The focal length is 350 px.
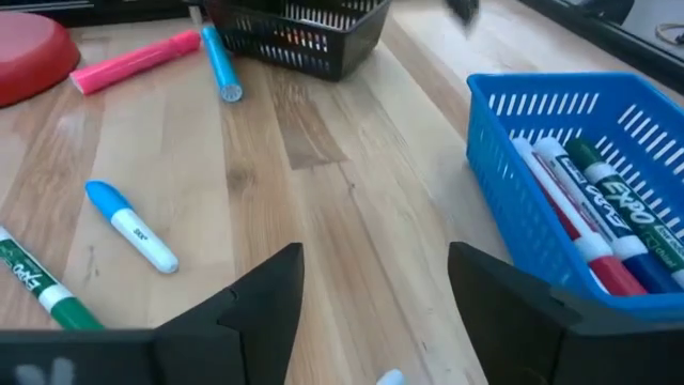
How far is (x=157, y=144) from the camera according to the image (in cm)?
25.1

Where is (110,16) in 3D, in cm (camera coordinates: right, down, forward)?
(-25.9, -19.8, 38.2)

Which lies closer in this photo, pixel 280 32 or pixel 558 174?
pixel 558 174

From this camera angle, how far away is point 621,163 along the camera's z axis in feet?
0.724

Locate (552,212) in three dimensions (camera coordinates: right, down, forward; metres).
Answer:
(0.086, 0.007, 0.142)

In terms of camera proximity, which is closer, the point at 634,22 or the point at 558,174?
the point at 558,174

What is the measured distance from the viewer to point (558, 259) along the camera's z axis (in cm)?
14.2

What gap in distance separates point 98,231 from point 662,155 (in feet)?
1.079

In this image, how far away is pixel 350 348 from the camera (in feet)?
0.523

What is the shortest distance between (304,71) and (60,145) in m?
0.196

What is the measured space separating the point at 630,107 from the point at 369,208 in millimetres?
179

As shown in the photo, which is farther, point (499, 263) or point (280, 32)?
point (280, 32)

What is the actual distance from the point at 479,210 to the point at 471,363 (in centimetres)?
9.4

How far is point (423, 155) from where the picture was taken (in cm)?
25.1

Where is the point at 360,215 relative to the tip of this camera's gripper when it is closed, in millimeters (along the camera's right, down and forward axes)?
(0, -6, 103)

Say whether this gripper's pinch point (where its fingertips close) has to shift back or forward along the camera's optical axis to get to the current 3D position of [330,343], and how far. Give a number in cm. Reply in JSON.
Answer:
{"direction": "forward", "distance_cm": 5.1}

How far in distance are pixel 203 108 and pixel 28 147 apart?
123mm

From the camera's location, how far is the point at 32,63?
285 millimetres

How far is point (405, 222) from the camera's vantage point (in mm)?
209

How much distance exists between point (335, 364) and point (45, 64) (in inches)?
13.34

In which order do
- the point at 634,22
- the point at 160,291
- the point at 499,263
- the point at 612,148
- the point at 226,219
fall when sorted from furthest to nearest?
the point at 634,22 → the point at 612,148 → the point at 226,219 → the point at 160,291 → the point at 499,263

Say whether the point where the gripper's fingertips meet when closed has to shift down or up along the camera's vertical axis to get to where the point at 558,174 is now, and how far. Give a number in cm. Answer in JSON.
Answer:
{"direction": "up", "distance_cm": 3.1}

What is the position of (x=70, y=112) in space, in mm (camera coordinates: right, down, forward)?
(-219, -66, 275)

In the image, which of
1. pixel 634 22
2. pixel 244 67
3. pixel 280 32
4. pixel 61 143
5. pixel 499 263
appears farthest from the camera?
pixel 634 22

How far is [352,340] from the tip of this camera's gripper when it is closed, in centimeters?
7.2

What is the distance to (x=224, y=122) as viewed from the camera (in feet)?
0.887

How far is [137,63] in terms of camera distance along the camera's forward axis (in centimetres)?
30.8
